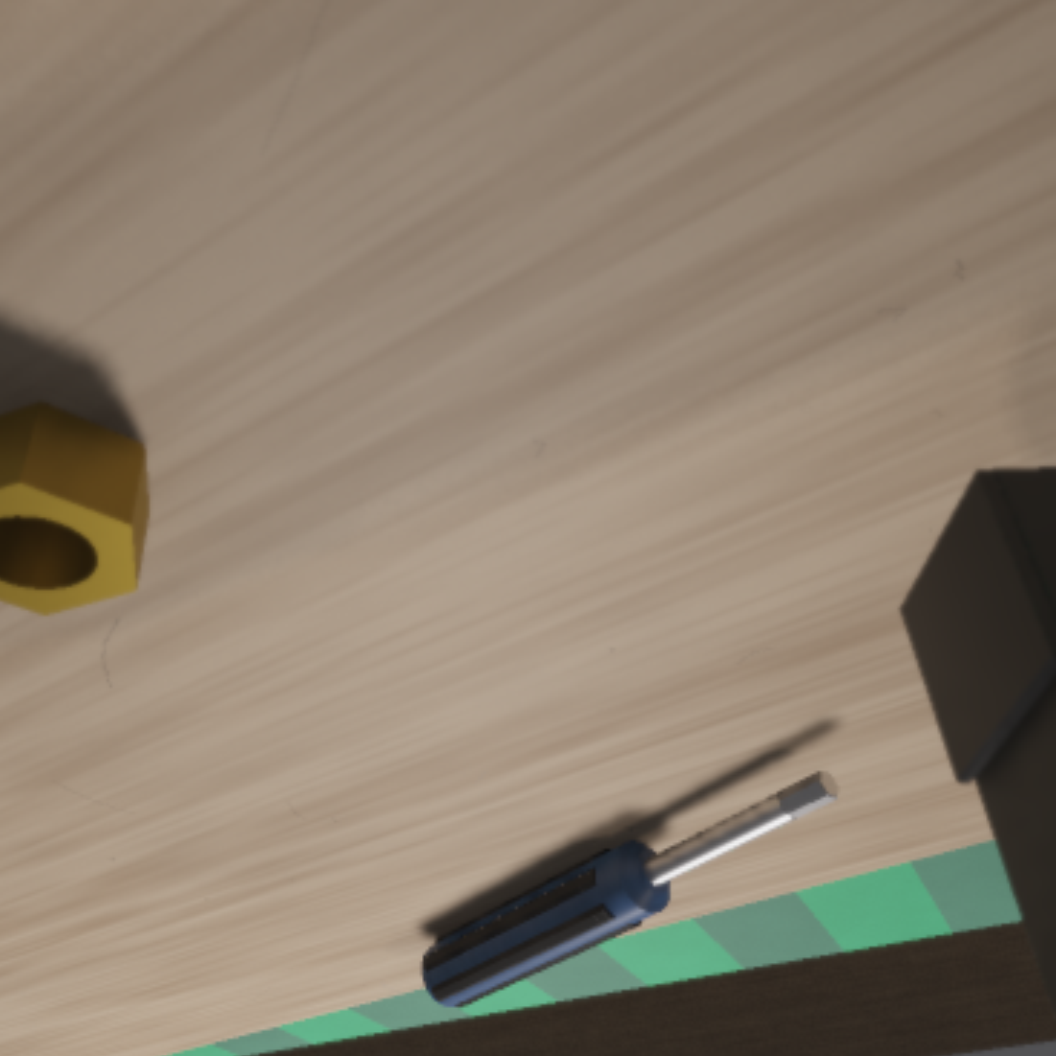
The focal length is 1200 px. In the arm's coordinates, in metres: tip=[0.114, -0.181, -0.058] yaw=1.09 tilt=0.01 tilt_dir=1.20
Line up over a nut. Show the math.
Nut: pixel (38, 479)
Where the gripper would land: (399, 258)
Offset right in the image ≈ -0.044 m
Offset up in the image ≈ -0.024 m
Image right, in the arm's axes = (cos(yaw), sin(yaw)) = (cos(1.09), sin(1.09)) = (0.462, 0.887)
Image up, in the arm's axes = (-sin(yaw), cos(yaw)) = (-0.887, 0.462)
Move = offset right × image right + offset up × image up = -0.044 × (0.462, 0.887) + (-0.024) × (-0.887, 0.462) = (0.001, -0.050) m
New position = tip + move = (0.114, -0.181) + (0.001, -0.050) = (0.115, -0.231) m
Length of the move = √(0.001² + (-0.050)²) = 0.050 m
Lined up already (within 0.02 m)? 0.050 ≥ 0.02, so no
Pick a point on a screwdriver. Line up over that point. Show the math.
Screwdriver: pixel (594, 902)
Where the gripper would land: (399, 258)
Offset right in the image ≈ 0.040 m
Offset up in the image ≈ -0.169 m
Image right, in the arm's axes = (cos(yaw), sin(yaw)) = (cos(1.09), sin(1.09)) = (0.462, 0.887)
Image up, in the arm's axes = (-sin(yaw), cos(yaw)) = (-0.887, 0.462)
Move = offset right × image right + offset up × image up = 0.040 × (0.462, 0.887) + (-0.169) × (-0.887, 0.462) = (0.168, -0.043) m
New position = tip + move = (0.114, -0.181) + (0.168, -0.043) = (0.282, -0.224) m
Length of the move = √(0.168² + (-0.043)²) = 0.173 m
Lined up already (within 0.02 m)? 0.173 ≥ 0.02, so no
